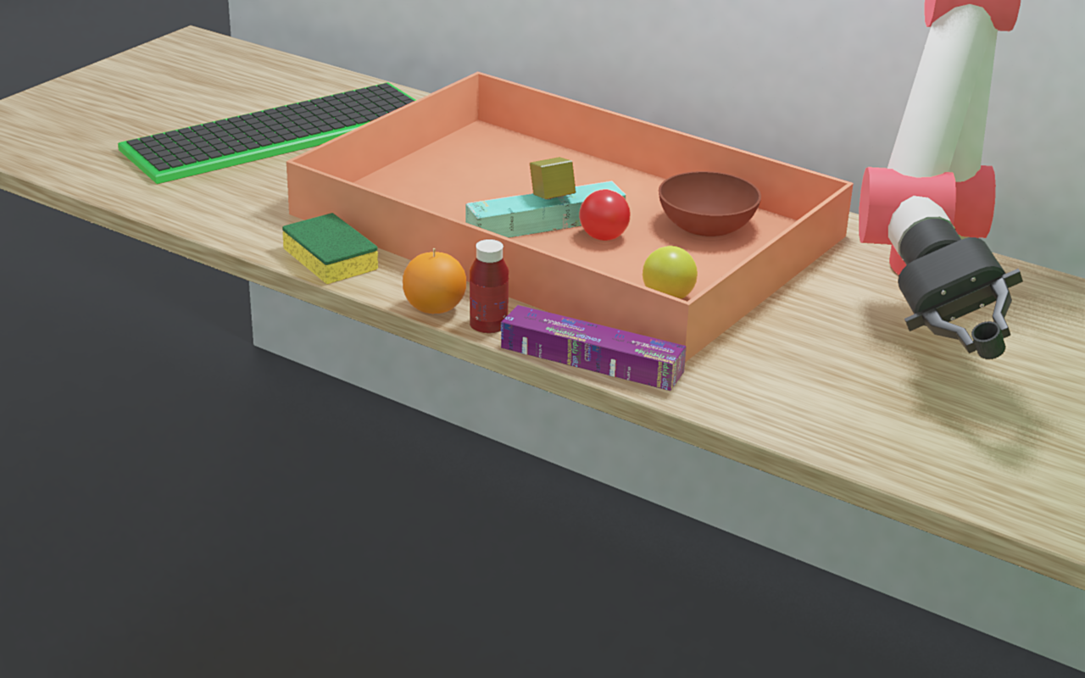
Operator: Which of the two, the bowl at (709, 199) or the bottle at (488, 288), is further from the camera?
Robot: The bowl.
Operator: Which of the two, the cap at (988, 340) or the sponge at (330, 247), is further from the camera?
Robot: The sponge.
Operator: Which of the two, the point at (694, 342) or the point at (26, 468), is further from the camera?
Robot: The point at (26, 468).
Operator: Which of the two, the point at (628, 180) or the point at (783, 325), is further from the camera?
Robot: The point at (628, 180).
